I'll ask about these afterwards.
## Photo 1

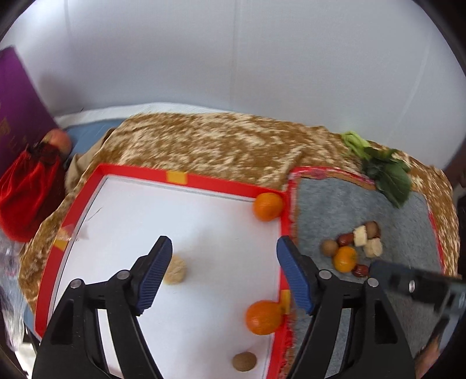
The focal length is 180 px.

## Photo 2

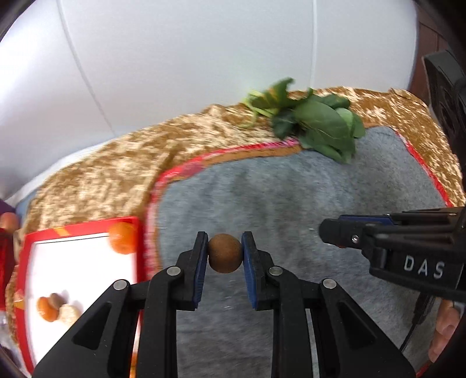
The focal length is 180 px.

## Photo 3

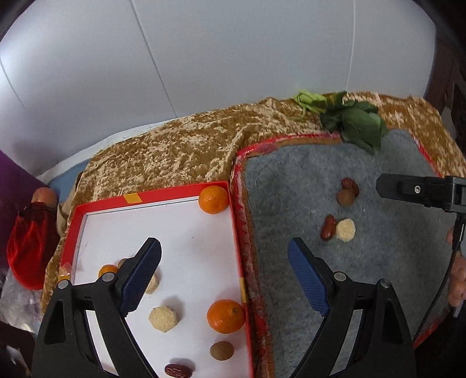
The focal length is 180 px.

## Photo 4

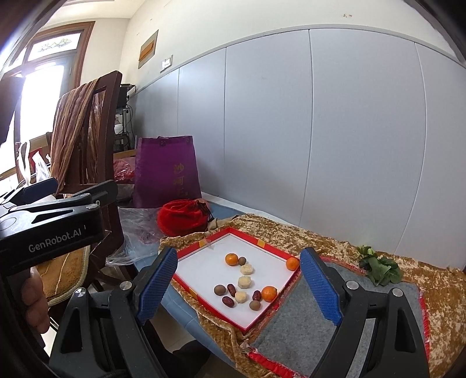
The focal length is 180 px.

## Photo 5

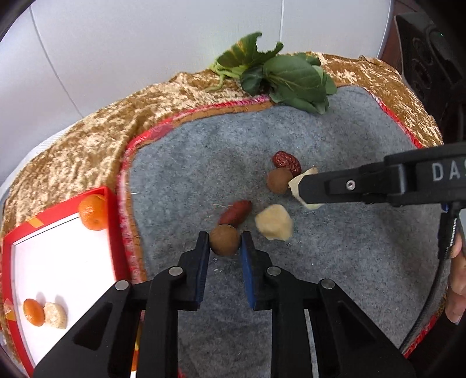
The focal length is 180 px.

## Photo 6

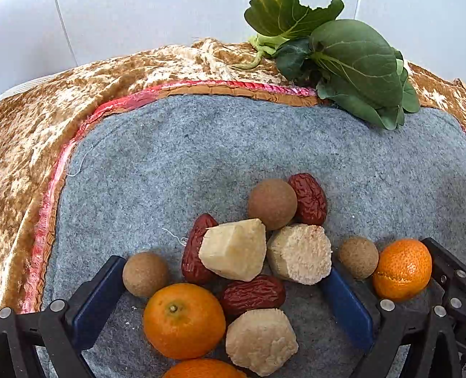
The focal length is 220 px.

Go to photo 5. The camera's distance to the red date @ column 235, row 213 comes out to 5in.
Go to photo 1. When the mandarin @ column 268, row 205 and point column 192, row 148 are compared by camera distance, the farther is point column 192, row 148.
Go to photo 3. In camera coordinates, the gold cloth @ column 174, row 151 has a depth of 11in.
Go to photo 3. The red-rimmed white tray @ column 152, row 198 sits 9in from the camera.
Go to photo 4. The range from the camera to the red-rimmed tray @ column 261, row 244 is 20in.
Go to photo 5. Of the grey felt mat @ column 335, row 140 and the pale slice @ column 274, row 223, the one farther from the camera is the grey felt mat.
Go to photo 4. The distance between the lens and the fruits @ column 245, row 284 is 15in.
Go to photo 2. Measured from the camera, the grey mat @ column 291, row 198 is 7in away.
